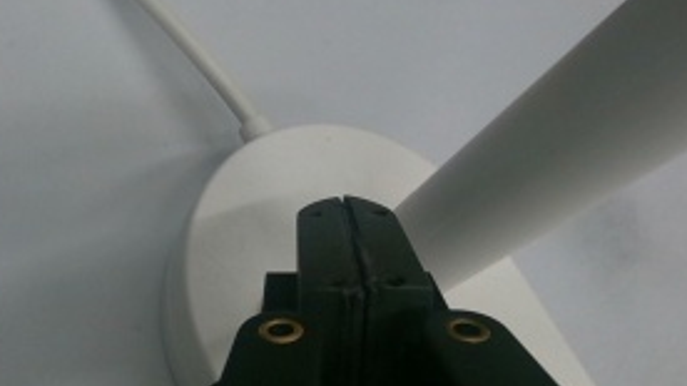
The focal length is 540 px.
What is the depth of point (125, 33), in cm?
18.8
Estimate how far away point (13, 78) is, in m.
0.16
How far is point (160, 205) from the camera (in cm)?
16.2
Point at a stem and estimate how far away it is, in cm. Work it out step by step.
Pixel: (623, 98)
Opposite edges: (589, 34), (663, 161)
Apparent span = √((663 − 589)² + (161 − 34)²) = 147 px
Actual span ≈ 2.1 cm
Depth = focal length × actual span / apparent span = 540 × 2.1 / 147 = 7.7 cm
